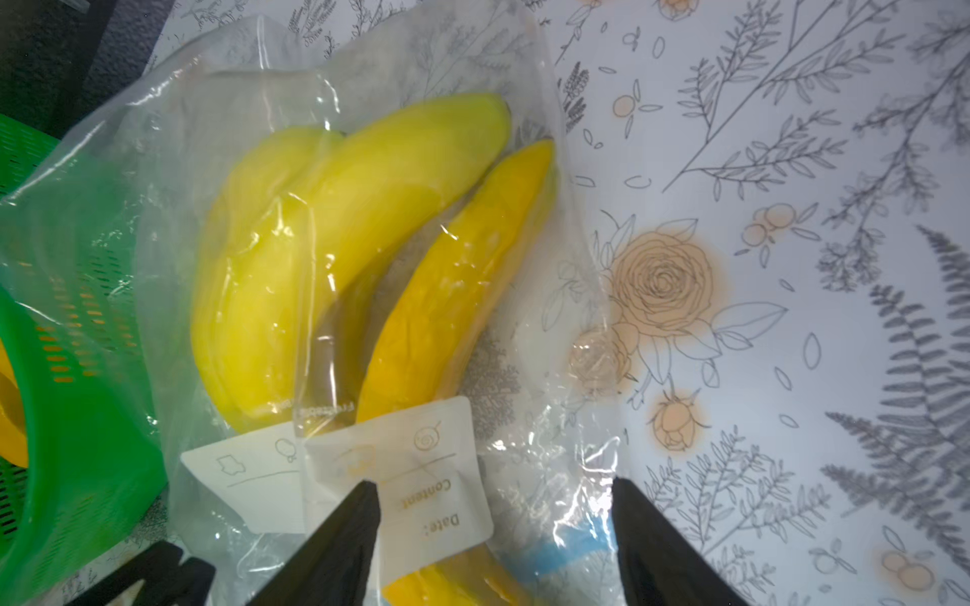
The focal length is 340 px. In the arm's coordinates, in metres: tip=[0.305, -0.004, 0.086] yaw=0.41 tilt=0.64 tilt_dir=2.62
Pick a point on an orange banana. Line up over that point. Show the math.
Orange banana: at (452, 293)
Where the gripper would land: (555, 423)
Error right in the image ≈ -0.026 m
Error up in the image ≈ 0.056 m
Image right, in the arm's axes = (cos(yaw), sin(yaw)) = (cos(0.41), sin(0.41)) = (0.917, 0.399)
Image up, in the arm's axes = (-sin(yaw), cos(yaw)) = (-0.399, 0.917)
Move = error right × image right + error up × image up = -0.026 × (0.917, 0.399) + 0.056 × (-0.399, 0.917) = (-0.046, 0.041) m
New position = tip + move = (0.305, -0.004) + (-0.046, 0.041) = (0.259, 0.037) m
Distance to move = √((-0.046)² + 0.041²) = 0.062 m
Lined up to begin with (within 0.02 m)? 0.062 ≥ 0.02, so no
